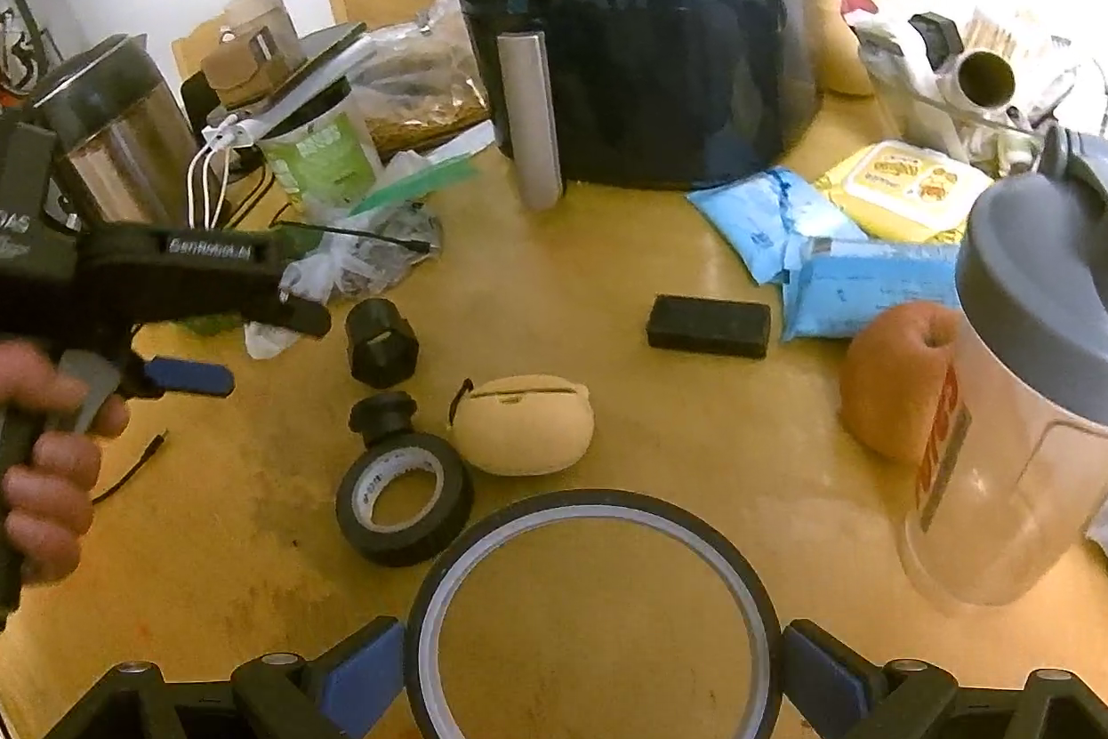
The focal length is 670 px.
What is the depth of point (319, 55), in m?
0.442
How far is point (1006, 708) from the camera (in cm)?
7.6
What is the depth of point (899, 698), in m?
0.080
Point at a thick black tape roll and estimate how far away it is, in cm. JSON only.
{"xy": [405, 542], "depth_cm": 31.5}
